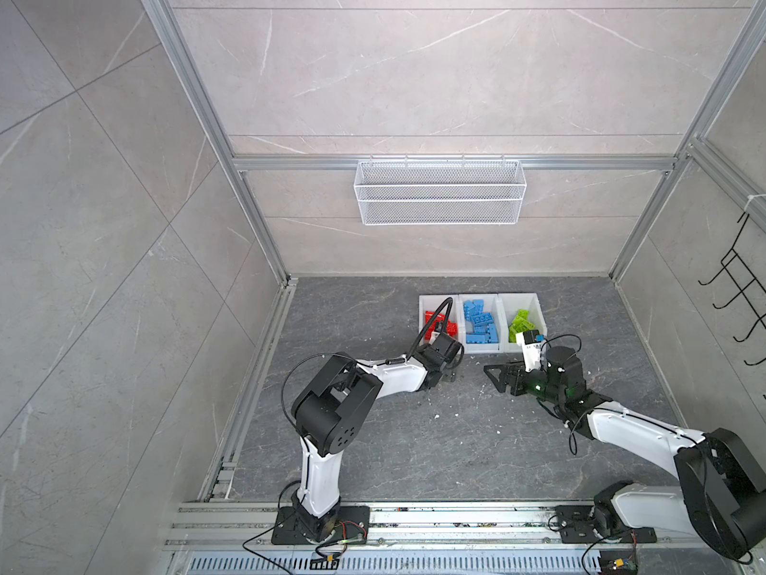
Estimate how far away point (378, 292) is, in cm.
118.9
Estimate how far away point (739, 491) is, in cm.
44.6
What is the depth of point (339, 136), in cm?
89.5
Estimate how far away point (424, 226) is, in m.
1.120
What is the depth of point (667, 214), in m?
1.020
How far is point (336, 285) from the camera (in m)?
1.210
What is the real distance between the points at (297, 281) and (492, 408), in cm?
79.4
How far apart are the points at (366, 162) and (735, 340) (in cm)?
93.9
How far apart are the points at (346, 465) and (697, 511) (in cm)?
68.0
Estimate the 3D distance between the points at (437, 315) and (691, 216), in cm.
74.4
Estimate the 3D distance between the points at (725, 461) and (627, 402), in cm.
47.7
